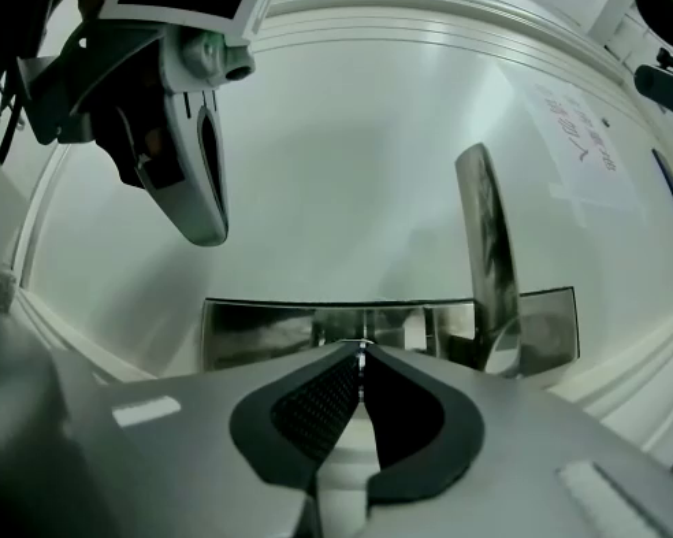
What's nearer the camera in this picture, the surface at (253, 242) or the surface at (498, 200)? the surface at (498, 200)
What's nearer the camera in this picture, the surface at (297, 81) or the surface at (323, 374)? the surface at (323, 374)
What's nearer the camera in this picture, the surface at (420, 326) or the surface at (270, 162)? the surface at (420, 326)
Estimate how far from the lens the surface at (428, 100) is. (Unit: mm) 185 millimeters
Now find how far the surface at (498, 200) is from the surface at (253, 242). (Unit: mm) 181 millimeters
